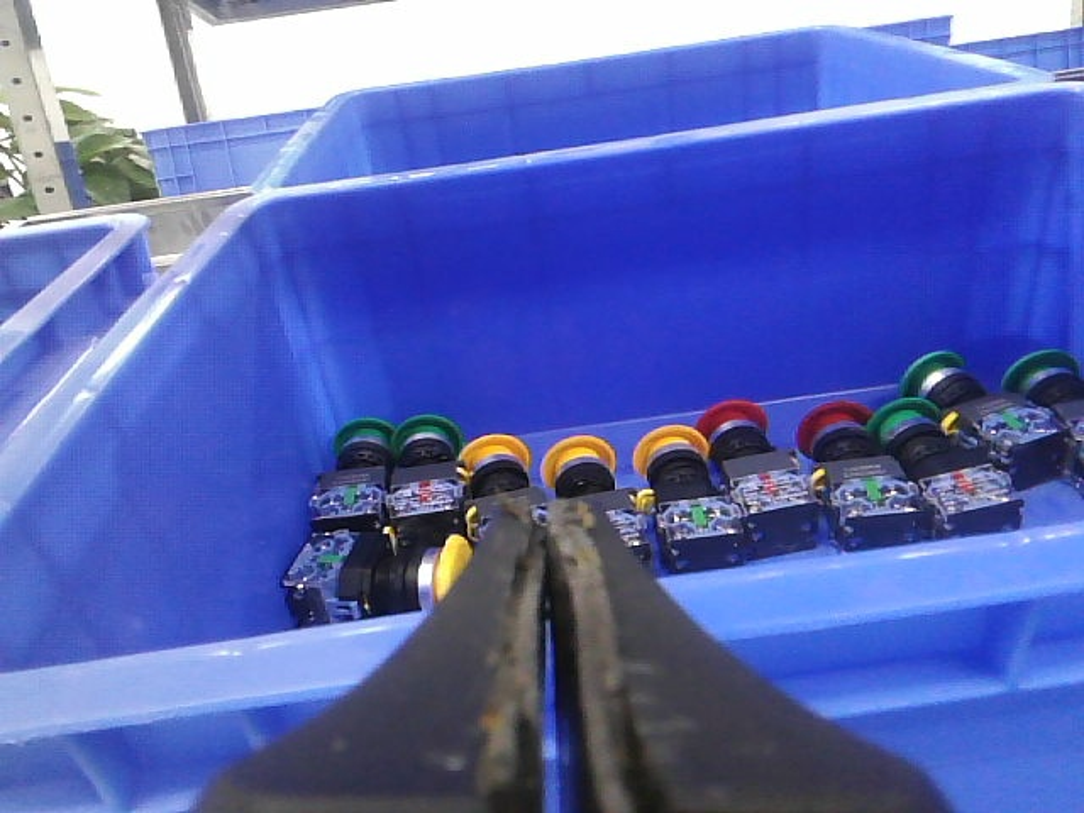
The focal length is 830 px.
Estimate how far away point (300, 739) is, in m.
0.06
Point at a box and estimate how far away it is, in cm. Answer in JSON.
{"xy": [209, 156], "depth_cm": 141.9}
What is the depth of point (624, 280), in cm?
44.2
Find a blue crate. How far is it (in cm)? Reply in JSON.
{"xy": [525, 110], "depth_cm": 71.7}
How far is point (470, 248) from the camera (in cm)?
42.9
